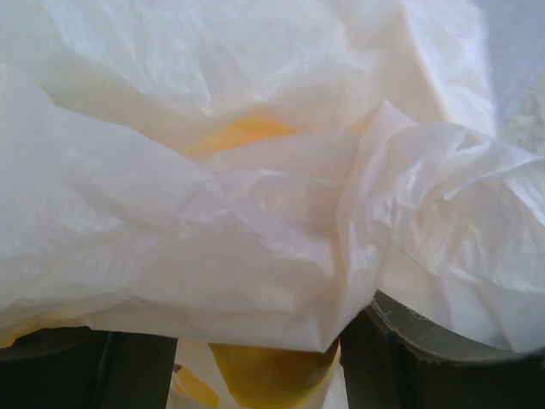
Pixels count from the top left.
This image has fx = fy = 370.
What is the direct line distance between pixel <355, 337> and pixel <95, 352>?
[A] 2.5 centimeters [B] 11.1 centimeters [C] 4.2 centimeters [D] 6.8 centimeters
D

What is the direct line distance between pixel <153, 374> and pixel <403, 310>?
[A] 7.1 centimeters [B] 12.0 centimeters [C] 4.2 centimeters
A

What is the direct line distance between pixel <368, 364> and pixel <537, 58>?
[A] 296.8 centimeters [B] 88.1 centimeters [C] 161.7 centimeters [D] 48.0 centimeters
D

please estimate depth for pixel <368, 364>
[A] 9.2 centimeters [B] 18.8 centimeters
A

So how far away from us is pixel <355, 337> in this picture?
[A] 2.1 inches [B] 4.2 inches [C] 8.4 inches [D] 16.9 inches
B

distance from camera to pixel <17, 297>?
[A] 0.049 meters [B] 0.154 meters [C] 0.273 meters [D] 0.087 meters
D

